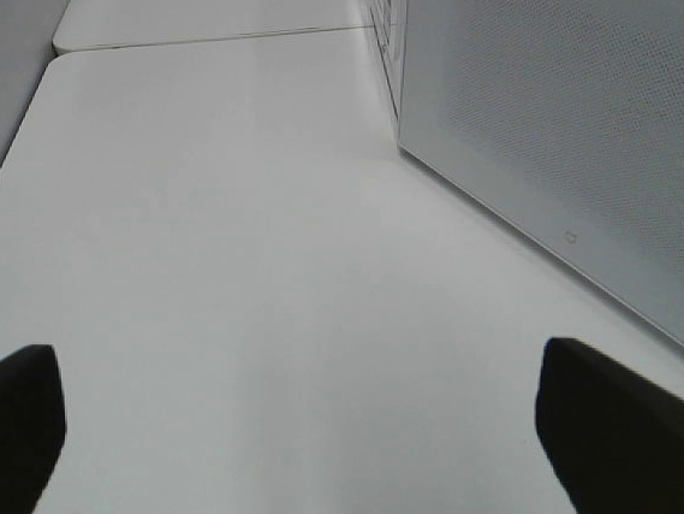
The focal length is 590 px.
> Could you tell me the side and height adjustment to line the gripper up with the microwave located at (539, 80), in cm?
right by 14.8, then up by 2.9
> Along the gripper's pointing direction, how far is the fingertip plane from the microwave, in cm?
26.6
